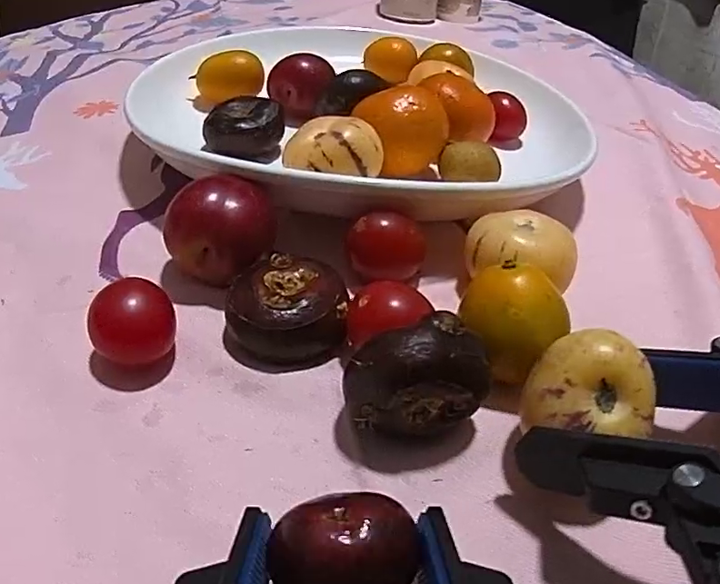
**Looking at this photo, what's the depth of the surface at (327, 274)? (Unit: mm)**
185 mm

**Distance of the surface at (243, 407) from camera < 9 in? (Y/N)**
Y

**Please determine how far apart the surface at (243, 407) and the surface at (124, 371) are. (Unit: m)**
0.044 m

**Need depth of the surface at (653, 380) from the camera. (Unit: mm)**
136 mm

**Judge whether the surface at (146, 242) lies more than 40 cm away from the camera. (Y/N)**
N

